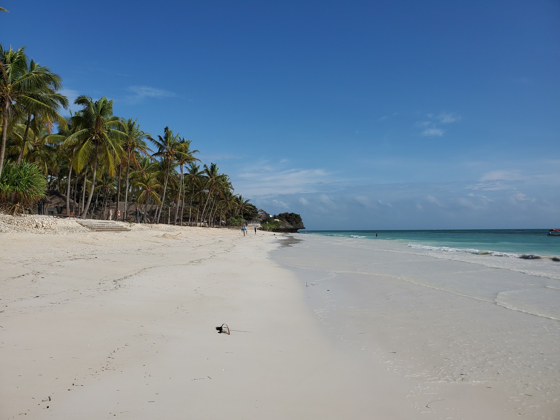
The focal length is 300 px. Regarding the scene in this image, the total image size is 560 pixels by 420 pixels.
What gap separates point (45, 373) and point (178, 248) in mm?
13265

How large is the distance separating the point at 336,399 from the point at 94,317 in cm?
346

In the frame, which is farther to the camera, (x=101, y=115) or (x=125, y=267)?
(x=101, y=115)

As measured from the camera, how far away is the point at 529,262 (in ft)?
51.6

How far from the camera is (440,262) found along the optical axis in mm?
15094

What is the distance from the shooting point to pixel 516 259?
17.5 m

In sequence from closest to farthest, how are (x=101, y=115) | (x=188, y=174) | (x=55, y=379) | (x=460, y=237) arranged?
1. (x=55, y=379)
2. (x=101, y=115)
3. (x=188, y=174)
4. (x=460, y=237)

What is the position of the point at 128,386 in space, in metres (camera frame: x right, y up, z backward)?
(-1.37, -1.60, -2.74)

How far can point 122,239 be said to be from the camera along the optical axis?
1602 centimetres

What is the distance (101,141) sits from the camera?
2411 cm

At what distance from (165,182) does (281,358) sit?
3536 cm

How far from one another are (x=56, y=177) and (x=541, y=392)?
5545cm

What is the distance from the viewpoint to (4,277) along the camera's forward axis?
569 cm

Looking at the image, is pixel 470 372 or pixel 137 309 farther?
pixel 137 309

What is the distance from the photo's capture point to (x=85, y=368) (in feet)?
9.64

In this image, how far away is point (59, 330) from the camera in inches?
145

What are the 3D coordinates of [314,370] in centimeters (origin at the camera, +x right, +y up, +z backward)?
(39, -182, -343)

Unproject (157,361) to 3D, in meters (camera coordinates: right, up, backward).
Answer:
(-1.32, -1.63, -3.26)

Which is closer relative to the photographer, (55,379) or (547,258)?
(55,379)

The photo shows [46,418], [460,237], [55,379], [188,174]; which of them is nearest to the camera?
[46,418]

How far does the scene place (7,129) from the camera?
60.9ft

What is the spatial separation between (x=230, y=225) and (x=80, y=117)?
50359 mm

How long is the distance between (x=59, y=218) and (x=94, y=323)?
18507mm
